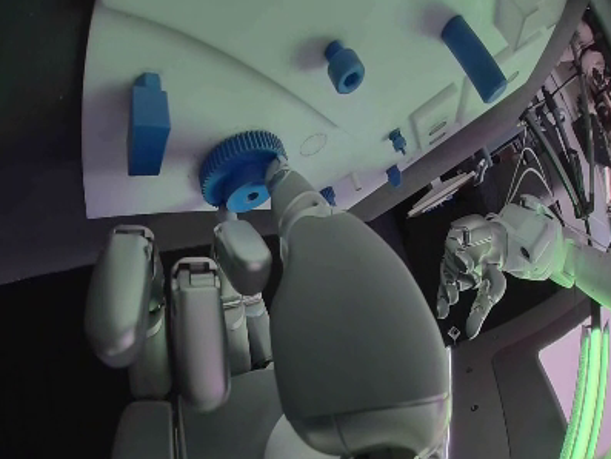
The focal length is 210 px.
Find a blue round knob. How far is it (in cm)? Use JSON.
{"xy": [347, 70], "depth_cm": 6.3}
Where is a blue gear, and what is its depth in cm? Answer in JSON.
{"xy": [234, 173], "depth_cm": 11.7}
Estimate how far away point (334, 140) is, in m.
0.158
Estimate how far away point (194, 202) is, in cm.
14.8
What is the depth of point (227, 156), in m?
0.107
